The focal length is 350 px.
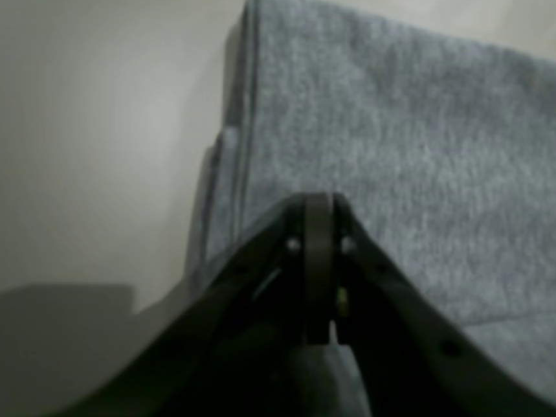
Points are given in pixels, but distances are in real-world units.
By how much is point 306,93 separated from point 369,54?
26 millimetres

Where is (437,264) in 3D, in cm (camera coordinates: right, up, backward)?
(6.0, -2.1, -12.5)

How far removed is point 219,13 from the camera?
0.12 metres

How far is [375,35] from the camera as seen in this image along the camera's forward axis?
119mm

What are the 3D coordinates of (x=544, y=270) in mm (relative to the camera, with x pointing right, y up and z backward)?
(106, -24, -129)

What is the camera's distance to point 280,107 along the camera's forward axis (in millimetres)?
116

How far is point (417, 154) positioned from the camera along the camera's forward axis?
0.408 ft

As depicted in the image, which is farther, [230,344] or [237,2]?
[237,2]

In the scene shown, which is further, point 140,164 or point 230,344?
point 140,164

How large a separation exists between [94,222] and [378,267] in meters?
0.09

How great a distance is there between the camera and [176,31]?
114 millimetres

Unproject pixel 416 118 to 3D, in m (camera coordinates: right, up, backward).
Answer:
(0.050, 0.033, -0.124)

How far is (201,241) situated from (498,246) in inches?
4.29

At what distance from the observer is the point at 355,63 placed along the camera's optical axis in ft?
0.39

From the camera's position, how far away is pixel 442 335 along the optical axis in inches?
2.40

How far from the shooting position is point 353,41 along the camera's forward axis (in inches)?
4.67

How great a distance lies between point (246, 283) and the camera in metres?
0.08

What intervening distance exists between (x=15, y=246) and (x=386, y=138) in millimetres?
122

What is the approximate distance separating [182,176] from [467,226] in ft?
0.34

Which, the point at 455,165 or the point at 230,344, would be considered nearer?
the point at 230,344

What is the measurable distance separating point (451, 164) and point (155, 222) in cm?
10.5
